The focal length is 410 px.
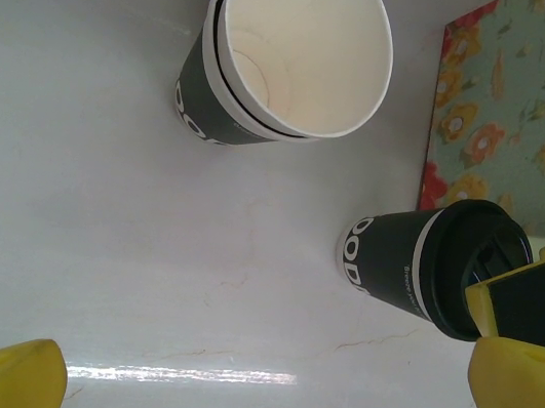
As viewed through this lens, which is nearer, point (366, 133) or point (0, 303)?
point (0, 303)

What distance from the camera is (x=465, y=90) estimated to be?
0.363 meters

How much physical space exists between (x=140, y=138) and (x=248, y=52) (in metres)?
0.092

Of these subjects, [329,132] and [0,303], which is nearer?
[329,132]

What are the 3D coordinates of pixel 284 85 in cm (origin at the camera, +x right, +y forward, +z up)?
(0.8, 26.4, 7.7)

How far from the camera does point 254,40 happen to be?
0.256 metres

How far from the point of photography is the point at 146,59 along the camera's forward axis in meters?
0.261

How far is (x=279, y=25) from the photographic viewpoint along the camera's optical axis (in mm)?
234

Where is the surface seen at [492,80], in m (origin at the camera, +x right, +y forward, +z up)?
(0.182, 0.340, 0.103)

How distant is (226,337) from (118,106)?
0.574ft

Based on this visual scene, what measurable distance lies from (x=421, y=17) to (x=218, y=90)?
280 millimetres

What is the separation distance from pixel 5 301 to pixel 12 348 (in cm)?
17.4

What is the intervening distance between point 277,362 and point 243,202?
4.98 inches

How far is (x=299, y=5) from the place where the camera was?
0.702ft

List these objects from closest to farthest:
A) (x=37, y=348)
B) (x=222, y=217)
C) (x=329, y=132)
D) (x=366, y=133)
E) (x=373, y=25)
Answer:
(x=37, y=348) → (x=329, y=132) → (x=373, y=25) → (x=222, y=217) → (x=366, y=133)

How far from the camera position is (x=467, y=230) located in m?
0.236

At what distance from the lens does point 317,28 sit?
0.727ft

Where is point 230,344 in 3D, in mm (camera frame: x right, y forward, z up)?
(-31, 290, -102)

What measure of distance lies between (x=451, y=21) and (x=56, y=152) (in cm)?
36.8

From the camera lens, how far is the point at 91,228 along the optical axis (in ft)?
0.808

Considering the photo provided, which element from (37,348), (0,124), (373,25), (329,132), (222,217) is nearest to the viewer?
(37,348)

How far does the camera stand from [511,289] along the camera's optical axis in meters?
0.165
